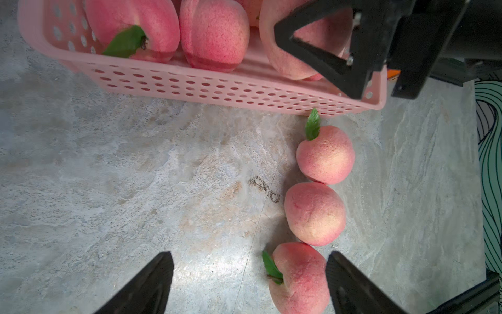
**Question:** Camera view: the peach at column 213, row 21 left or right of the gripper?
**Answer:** Left.

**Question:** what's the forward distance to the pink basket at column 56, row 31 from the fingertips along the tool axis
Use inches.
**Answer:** 3.5 inches.

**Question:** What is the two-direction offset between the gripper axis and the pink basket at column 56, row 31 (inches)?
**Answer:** 5.4 inches left / 4.3 inches up.

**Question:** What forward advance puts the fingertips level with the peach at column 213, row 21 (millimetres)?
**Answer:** 142 millimetres.

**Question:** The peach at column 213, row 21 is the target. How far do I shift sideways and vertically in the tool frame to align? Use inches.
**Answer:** 1.3 inches left / 4.8 inches up.

